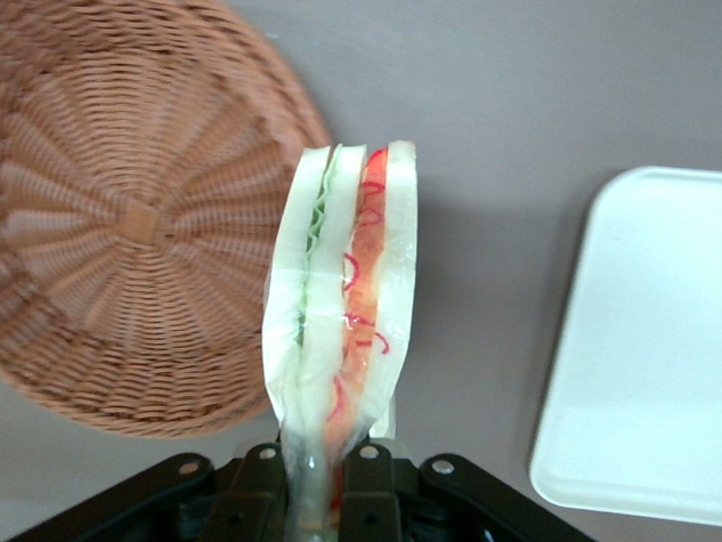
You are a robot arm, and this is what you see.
What's the range from the camera to the sandwich at column 340, row 317 (cm)?
Answer:
13.9
Pixel column 694, row 215 further away than pixel column 215, row 31?
Answer:
Yes
I'd like the distance from the camera to pixel column 457, row 146. Measure in cm.
Answer:
28.8
How far is pixel column 616, row 263 from where the picture was taken (cm)?
Answer:
29.9
